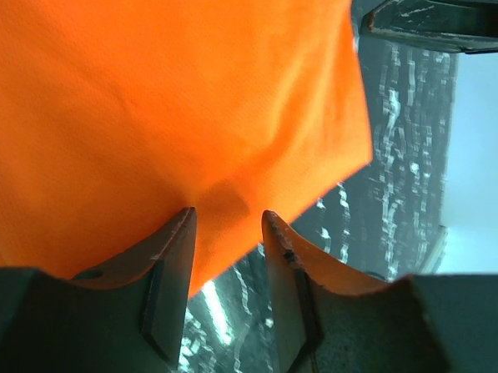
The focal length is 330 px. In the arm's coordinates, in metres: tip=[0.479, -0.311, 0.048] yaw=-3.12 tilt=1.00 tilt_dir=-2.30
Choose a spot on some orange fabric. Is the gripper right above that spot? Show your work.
Orange fabric: pixel (132, 98)
Spot straight below the gripper: (202, 209)
Gap right in the image ≈ -0.033 m
Gap up in the image ≈ 0.053 m
Image right, in the arm's axes = (cos(yaw), sin(yaw)) = (cos(-3.12), sin(-3.12)) = (-1.000, -0.022)
Image up, in the arm's axes = (-sin(yaw), cos(yaw)) = (0.022, -1.000)
Move = gap right * image right + gap up * image up = -0.033 * (-1.000, -0.022) + 0.053 * (0.022, -1.000) = (0.034, -0.052) m
Target = tip + move = (0.479, -0.311) + (0.034, -0.052) = (0.513, -0.363) m
Length of the move = sqrt(0.034^2 + (-0.052)^2) = 0.062 m
Lined up (within 0.02 m)? 0.062 >= 0.02, so no
